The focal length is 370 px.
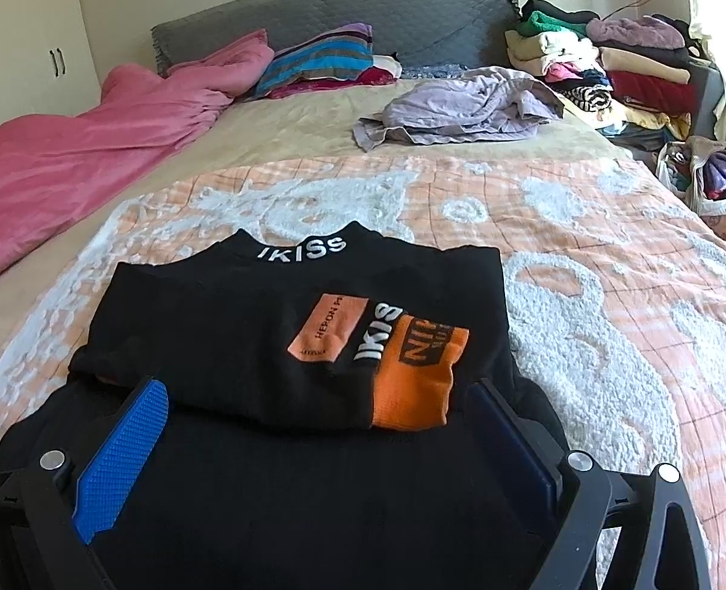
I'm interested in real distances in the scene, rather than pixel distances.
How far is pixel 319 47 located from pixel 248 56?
1.139 feet

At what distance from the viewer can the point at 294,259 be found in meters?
0.365

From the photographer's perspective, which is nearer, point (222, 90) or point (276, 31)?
point (222, 90)

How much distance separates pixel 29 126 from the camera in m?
0.566

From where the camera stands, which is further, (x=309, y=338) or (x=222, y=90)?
(x=222, y=90)

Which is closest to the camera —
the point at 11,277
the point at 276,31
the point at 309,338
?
the point at 309,338

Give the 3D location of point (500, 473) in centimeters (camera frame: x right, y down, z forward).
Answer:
(3.9, 4.8, 8.8)

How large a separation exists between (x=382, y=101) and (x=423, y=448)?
45.25 inches

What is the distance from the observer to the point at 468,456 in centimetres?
19.4

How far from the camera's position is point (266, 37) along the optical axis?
1.610 metres

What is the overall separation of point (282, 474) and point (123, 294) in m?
0.257

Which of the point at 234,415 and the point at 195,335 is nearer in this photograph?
the point at 234,415

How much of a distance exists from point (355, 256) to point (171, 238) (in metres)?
0.276

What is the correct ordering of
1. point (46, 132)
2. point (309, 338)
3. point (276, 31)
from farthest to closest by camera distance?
1. point (276, 31)
2. point (46, 132)
3. point (309, 338)

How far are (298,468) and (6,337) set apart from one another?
447mm

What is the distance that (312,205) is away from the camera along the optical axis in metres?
0.487

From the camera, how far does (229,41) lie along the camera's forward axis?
1635mm

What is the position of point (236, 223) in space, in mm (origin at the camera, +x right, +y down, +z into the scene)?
(-167, -96, 465)

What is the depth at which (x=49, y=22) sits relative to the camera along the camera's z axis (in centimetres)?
127.4

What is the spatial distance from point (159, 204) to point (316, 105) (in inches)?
32.23

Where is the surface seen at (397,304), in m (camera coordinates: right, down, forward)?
(0.028, 0.008, 0.298)

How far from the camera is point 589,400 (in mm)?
213

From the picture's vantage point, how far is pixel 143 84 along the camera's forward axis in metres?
1.134
